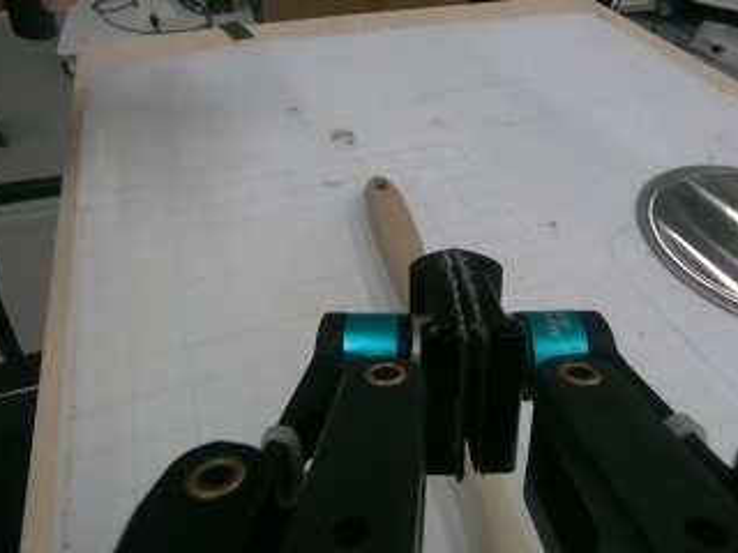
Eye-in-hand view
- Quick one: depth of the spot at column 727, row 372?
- ~8.7 in
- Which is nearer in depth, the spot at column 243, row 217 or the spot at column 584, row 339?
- the spot at column 584, row 339
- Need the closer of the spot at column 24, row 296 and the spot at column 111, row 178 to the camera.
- the spot at column 111, row 178
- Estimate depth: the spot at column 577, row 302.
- ~9.8 in
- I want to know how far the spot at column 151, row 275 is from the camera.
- ~10.4 in
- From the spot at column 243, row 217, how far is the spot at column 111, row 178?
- ~3.7 in
